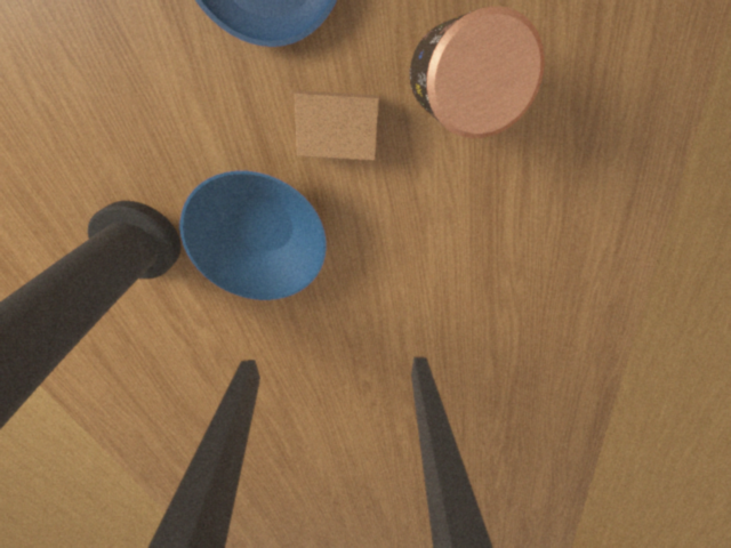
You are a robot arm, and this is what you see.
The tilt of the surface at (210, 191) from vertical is 38 degrees.
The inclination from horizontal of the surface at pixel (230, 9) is 33 degrees.
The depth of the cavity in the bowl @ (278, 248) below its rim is 4.1 cm.
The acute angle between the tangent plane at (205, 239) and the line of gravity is 43 degrees.
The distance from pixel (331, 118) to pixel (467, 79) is 12.7 cm.
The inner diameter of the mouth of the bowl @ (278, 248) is 14.0 cm.
